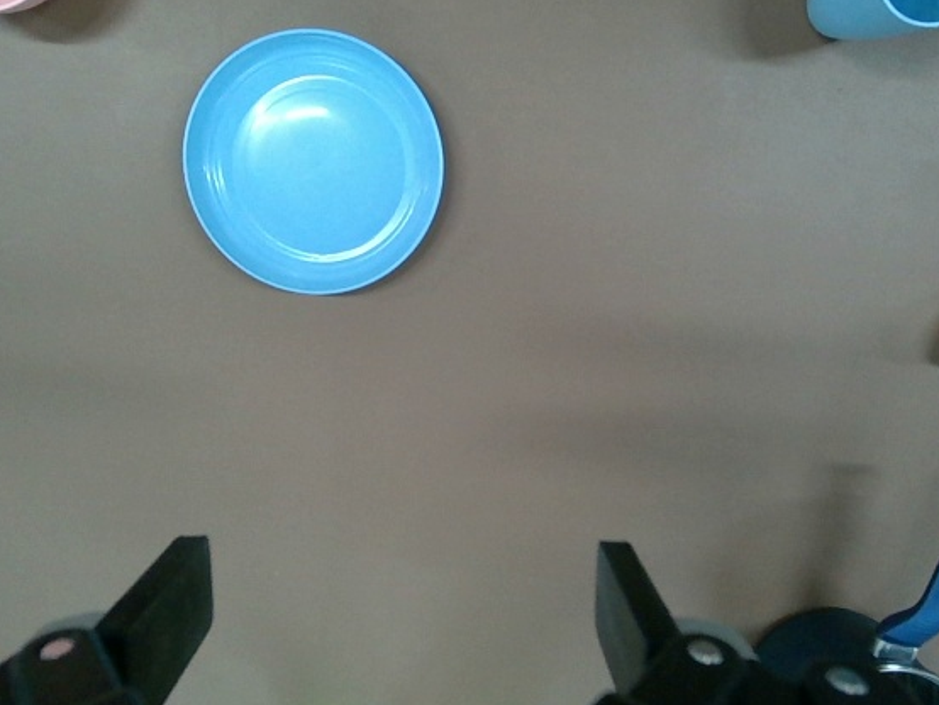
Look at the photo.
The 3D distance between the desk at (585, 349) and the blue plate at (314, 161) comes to 27 cm.
